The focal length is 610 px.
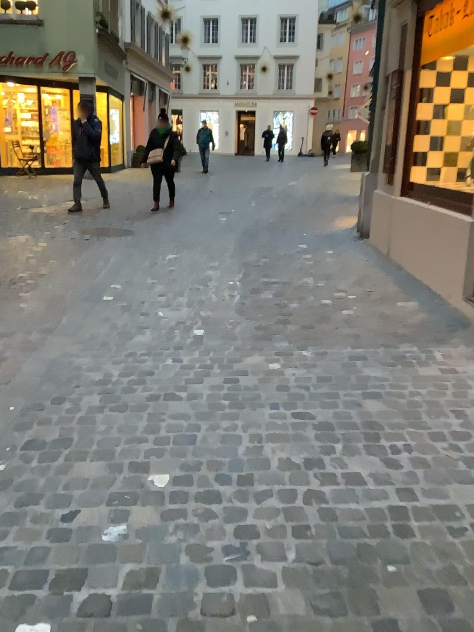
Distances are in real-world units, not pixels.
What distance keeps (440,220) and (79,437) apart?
3266 millimetres

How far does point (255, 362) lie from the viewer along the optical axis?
341cm

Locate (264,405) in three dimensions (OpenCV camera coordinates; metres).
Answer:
(0.13, 0.42, 2.89)

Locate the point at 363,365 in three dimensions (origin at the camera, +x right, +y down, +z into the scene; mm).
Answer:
(696, 274, 3354)

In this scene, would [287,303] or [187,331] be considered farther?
[287,303]

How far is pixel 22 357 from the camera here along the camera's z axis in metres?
3.45

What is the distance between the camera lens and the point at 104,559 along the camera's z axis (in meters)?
1.89

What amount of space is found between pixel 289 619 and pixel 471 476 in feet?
3.27

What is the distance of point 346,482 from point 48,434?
1.28 meters

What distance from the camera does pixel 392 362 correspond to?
134 inches

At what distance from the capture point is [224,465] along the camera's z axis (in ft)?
7.85

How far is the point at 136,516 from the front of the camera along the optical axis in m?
2.08

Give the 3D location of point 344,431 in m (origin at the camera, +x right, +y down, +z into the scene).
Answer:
(0.46, 0.50, 2.65)

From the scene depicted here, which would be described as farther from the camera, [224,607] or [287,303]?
[287,303]

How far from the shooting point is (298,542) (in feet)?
6.43

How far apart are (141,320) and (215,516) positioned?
2.21m

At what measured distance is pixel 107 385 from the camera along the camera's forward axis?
311 centimetres

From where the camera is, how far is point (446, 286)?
180 inches

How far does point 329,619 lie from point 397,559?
33 centimetres

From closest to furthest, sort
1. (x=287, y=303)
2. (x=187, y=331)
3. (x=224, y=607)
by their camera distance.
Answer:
(x=224, y=607)
(x=187, y=331)
(x=287, y=303)

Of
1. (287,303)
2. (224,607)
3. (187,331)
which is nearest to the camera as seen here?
(224,607)

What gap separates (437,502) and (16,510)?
1.47m

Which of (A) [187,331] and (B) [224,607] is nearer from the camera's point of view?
(B) [224,607]
